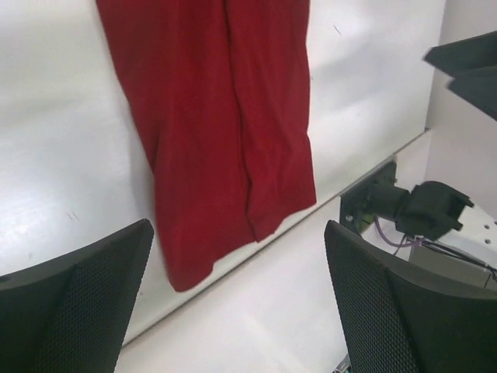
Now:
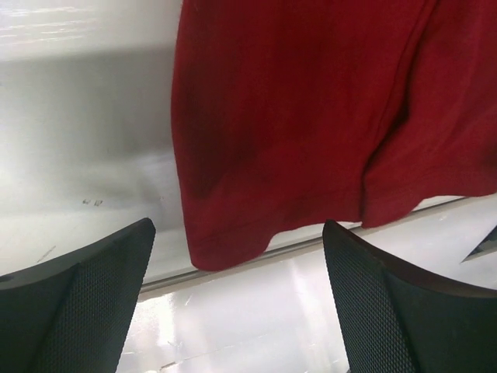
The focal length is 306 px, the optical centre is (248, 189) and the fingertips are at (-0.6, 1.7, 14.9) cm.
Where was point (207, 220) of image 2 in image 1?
[176, 258]
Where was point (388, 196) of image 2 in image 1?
[263, 221]
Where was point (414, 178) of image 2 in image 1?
[271, 208]
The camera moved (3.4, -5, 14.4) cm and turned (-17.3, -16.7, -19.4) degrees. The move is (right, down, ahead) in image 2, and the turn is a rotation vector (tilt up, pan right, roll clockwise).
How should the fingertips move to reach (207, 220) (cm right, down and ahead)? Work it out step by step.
Match in image 1: (176, 258)
Lens distortion: small
Corrected for the turn = (176, 258) rotated by (17.3, 16.7, 19.4) degrees = (263, 153)
Parallax in y = 153 - 220 = -67 px
Pixels from centre = 153 - 189 = -36 px
Depth = (focal length · move down - pixels from centre · move ahead) / parallax = (306 · (-5) - (-36) · 14.4) / (-67) = (-1530 - (-518.4)) / (-67) = -1011.6 / (-67) = 15.1 cm
Right of the camera = (x - centre x) · depth / focal length = (207 - 248) · 15.1 / 306 = -2.0 cm
Down from the camera = (y - centre y) · depth / focal length = (220 - 189) · 15.1 / 306 = 1.5 cm
Offset = (right, down, depth) - fingertips = (-2.0, 1.5, 15.1) - (-0.6, 1.7, 14.9) = (-1.4, -0.2, 0.2) cm
Is that point where the fingertips would close? yes
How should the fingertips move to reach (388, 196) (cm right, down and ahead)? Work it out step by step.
Match in image 1: (263, 221)
Lens distortion: small
Corrected for the turn = (263, 221) rotated by (17.3, 16.7, 19.4) degrees = (360, 147)
Parallax in y = 147 - 196 = -49 px
Pixels from centre = 147 - 189 = -42 px
Depth = (focal length · move down - pixels from centre · move ahead) / parallax = (306 · (-5) - (-42) · 14.4) / (-49) = (-1530 - (-604.8)) / (-49) = -925.2 / (-49) = 18.9 cm
Right of the camera = (x - centre x) · depth / focal length = (388 - 248) · 18.9 / 306 = 8.6 cm
Down from the camera = (y - centre y) · depth / focal length = (196 - 189) · 18.9 / 306 = 0.4 cm
Offset = (right, down, depth) - fingertips = (8.6, 0.4, 18.9) - (-0.6, 1.7, 14.9) = (9.2, -1.3, 4.0) cm
Is that point where the fingertips would close? no
